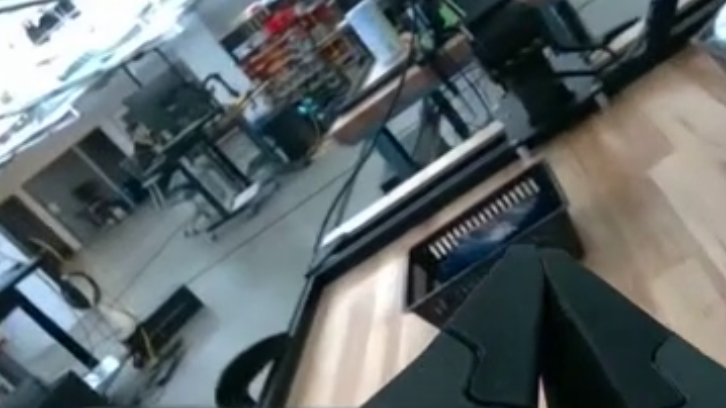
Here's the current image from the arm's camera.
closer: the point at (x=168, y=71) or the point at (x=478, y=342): point at (x=478, y=342)
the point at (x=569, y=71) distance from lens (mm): 734
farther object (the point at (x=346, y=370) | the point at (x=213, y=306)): point at (x=213, y=306)
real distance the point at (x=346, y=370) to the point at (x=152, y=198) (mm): 5831
